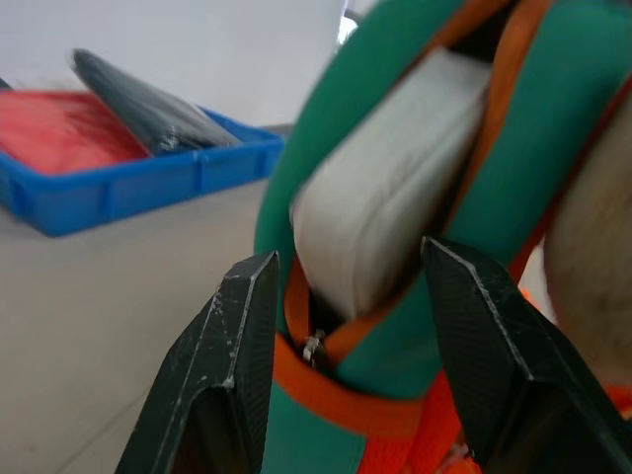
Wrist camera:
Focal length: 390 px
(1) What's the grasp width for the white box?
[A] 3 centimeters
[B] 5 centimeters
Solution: A
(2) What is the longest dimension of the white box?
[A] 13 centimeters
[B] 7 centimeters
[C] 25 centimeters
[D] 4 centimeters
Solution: B
